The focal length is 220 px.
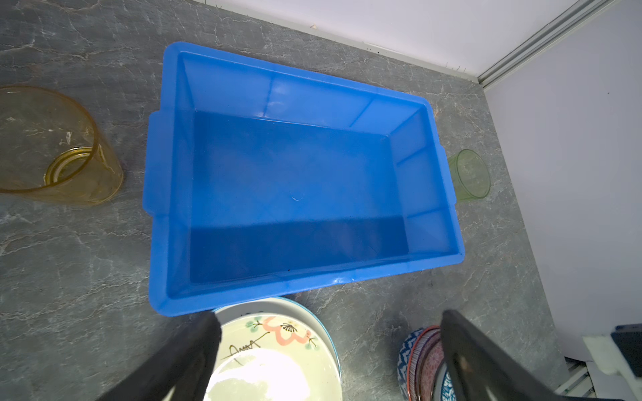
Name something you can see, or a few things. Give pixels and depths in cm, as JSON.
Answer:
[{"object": "empty bin", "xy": [158, 166], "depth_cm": 19.5}]

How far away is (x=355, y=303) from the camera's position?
338 millimetres

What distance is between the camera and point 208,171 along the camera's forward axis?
0.297 m

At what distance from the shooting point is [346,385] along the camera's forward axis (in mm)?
307

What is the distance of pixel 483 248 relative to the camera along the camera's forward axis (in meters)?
0.482

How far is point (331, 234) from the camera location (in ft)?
1.129

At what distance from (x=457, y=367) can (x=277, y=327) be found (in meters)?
0.214

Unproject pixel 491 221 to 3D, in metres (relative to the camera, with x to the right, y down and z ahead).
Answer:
(0.380, 0.052, 0.517)

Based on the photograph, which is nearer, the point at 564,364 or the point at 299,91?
the point at 299,91

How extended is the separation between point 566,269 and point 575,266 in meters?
0.016

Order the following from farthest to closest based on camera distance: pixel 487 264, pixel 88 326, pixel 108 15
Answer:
pixel 487 264, pixel 108 15, pixel 88 326

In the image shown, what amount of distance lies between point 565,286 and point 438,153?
0.477m

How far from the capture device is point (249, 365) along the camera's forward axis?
9.58 inches

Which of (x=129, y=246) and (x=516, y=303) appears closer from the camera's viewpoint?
(x=129, y=246)

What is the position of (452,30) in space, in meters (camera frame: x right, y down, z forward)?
(0.294, -0.361, 0.524)

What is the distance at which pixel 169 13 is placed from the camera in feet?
1.097

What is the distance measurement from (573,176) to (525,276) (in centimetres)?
23.6

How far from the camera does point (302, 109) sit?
33.0cm
